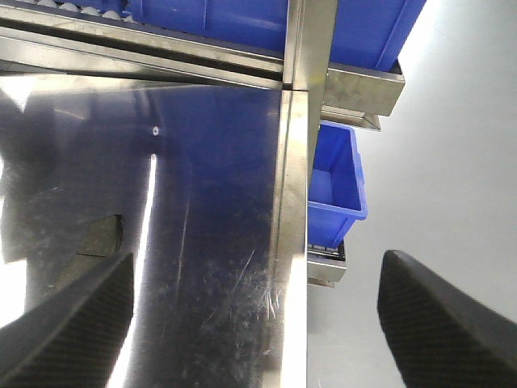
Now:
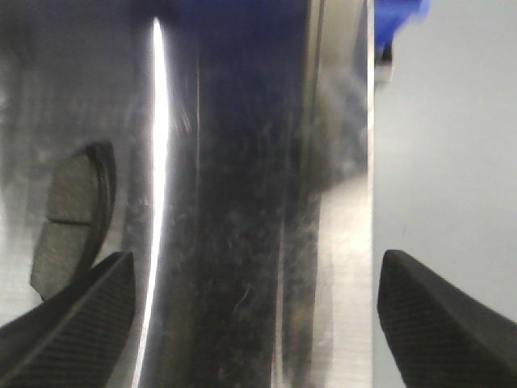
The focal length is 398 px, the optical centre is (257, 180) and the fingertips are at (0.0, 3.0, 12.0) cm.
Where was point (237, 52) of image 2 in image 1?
[223, 173]
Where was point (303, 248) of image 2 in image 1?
[257, 285]
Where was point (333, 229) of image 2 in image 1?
[279, 274]
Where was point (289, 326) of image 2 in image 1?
[243, 339]
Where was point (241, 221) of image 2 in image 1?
[215, 266]
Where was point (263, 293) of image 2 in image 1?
[225, 315]
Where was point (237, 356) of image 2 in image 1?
[199, 360]
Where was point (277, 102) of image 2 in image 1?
[247, 199]
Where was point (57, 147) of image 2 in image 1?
[93, 215]
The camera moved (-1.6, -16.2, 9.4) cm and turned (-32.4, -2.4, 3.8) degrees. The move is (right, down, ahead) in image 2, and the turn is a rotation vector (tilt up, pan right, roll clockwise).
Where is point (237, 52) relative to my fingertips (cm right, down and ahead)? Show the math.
In image 1: (223, 173)
Lens distortion: small
Corrected for the turn = (223, 173) rotated by (32.4, 2.4, -3.8) degrees = (226, -79)
Parallax in y = -79 - 52 = -131 px
Pixels from centre = -79 - 180 = -259 px
Depth = (focal length * move down - pixels from centre * move ahead) / parallax = (398 * (-16.2) - (-259) * 9.4) / (-131) = (-6447.6 - (-2434.6)) / (-131) = -4013 / (-131) = 30.6 cm
Right of the camera = (x - centre x) * depth / focal length = (237 - 257) * 30.6 / 398 = -1.5 cm
Down from the camera = (y - centre y) * depth / focal length = (52 - 180) * 30.6 / 398 = -9.8 cm
From the fingertips = (right, down, depth) - fingertips = (-1.5, -9.8, 30.6) - (0.0, 3.0, 12.0) = (-1.5, -12.8, 18.6) cm
Between the fingers? no
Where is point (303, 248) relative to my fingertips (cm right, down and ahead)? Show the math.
In image 1: (257, 285)
Lens distortion: small
Corrected for the turn = (257, 285) rotated by (32.4, 2.4, -3.8) degrees = (274, 53)
Parallax in y = 53 - 248 = -195 px
Pixels from centre = 53 - 180 = -127 px
Depth = (focal length * move down - pixels from centre * move ahead) / parallax = (398 * (-16.2) - (-127) * 9.4) / (-195) = (-6447.6 - (-1193.8)) / (-195) = -5253.8 / (-195) = 26.9 cm
Right of the camera = (x - centre x) * depth / focal length = (303 - 257) * 26.9 / 398 = 3.1 cm
Down from the camera = (y - centre y) * depth / focal length = (248 - 180) * 26.9 / 398 = 4.6 cm
From the fingertips = (right, down, depth) - fingertips = (3.1, 4.6, 26.9) - (0.0, 3.0, 12.0) = (3.1, 1.6, 14.9) cm
Between the fingers? no
